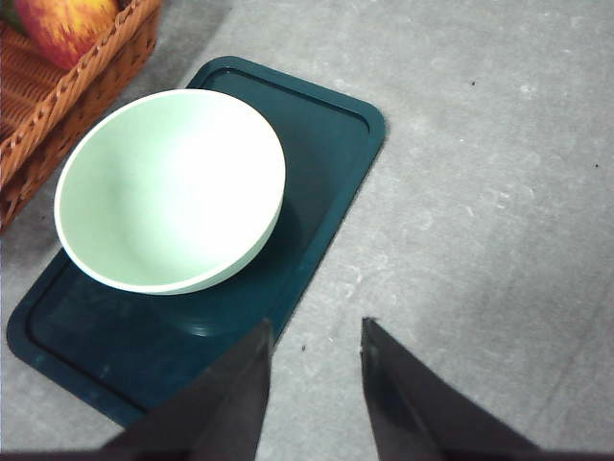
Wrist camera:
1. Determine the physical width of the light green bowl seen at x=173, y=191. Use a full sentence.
The width of the light green bowl seen at x=173, y=191 is 13.4 centimetres.
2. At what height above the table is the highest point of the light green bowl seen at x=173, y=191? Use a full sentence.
Measured up from the table, the highest point of the light green bowl seen at x=173, y=191 is at 6.1 centimetres.
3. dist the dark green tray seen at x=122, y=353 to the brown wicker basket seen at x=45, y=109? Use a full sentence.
The actual distance between the dark green tray seen at x=122, y=353 and the brown wicker basket seen at x=45, y=109 is close to 16.4 centimetres.
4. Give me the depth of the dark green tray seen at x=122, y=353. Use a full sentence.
The distance from the camera to the dark green tray seen at x=122, y=353 is 27.2 centimetres.
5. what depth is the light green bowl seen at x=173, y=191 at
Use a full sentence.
The photo places the light green bowl seen at x=173, y=191 at a depth of 30.9 centimetres.
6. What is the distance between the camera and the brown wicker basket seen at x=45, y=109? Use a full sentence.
The camera sees the brown wicker basket seen at x=45, y=109 at a depth of 28.0 centimetres.
